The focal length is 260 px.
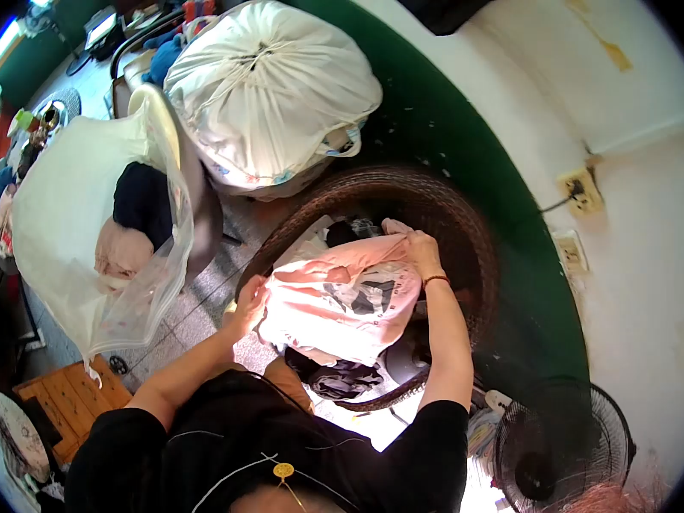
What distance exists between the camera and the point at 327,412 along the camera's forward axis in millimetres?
1270

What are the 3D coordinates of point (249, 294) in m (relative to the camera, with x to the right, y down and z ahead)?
(-0.170, 0.069, 0.463)

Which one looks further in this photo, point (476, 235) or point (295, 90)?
point (476, 235)

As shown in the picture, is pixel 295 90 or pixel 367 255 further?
pixel 367 255

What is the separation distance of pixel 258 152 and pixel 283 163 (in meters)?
0.06

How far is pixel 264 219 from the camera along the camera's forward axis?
122.5cm

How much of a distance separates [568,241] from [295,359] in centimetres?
82.5

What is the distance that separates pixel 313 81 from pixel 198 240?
0.49 metres

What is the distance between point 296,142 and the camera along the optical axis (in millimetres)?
531

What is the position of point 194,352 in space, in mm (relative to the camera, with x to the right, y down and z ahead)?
(-242, 155, 361)

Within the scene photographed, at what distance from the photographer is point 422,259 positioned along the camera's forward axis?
0.53m

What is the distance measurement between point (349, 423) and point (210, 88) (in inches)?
58.98

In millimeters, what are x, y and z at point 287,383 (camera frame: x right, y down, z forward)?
(-139, 326, 613)

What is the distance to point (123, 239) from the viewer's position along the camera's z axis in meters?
0.52

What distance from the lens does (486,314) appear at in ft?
2.11

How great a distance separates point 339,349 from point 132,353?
1306 millimetres

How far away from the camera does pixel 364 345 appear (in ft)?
2.36

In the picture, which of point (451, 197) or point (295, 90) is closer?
point (295, 90)

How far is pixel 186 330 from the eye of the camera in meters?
1.16

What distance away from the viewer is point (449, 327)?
1.310ft

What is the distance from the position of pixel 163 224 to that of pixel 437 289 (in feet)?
2.16
